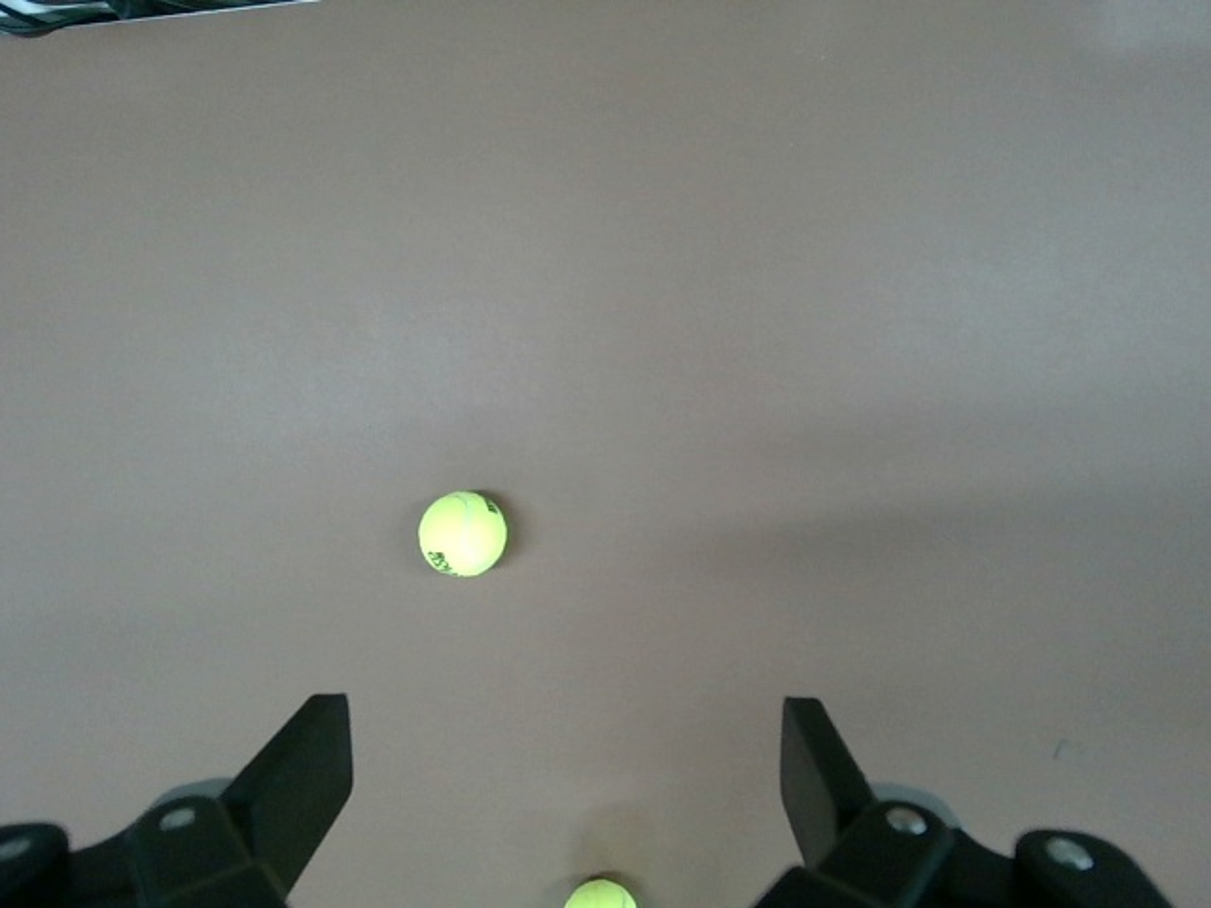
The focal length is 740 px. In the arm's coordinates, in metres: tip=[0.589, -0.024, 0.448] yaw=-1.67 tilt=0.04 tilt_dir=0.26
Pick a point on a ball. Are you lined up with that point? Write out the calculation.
Ball: pixel (464, 530)
Going straight down, the gripper lands at: (608, 508)
Error right in the picture: about -0.112 m
Error up in the picture: about -0.010 m
Picture right, in the arm's axes = (cos(yaw), sin(yaw)) = (cos(-1.67), sin(-1.67)) = (-0.099, -0.995)
Picture up, in the arm's axes = (-sin(yaw), cos(yaw)) = (0.995, -0.099)
Move = error right * picture right + error up * picture up = -0.112 * (-0.099, -0.995) + (-0.010) * (0.995, -0.099) = (0.001, 0.112) m
Target = tip + move = (0.589, -0.024) + (0.001, 0.112) = (0.590, 0.088) m
Distance to move = sqrt(0.001^2 + 0.112^2) = 0.112 m
Lined up (within 0.02 m)? 0.112 >= 0.02, so no
